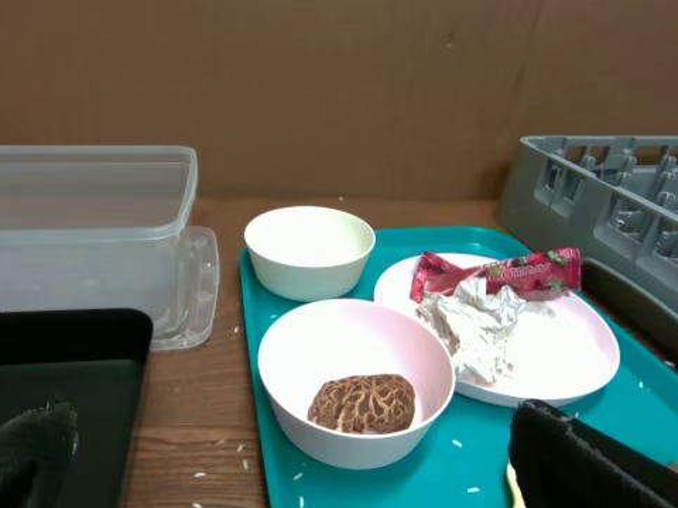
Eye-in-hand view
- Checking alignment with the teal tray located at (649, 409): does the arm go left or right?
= right
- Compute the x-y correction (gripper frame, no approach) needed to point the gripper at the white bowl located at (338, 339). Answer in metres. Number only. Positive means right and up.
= [+0.031, -0.121]
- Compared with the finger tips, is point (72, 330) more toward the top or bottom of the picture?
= Top.
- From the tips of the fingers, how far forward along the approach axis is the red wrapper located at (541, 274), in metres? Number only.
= 0.239
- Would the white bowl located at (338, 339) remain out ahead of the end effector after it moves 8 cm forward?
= Yes.
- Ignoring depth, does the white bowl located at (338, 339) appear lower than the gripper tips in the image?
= No.
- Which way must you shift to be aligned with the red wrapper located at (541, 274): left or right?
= right
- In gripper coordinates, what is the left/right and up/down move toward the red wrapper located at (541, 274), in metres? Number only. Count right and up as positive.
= [+0.191, -0.096]
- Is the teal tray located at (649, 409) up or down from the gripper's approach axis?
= down
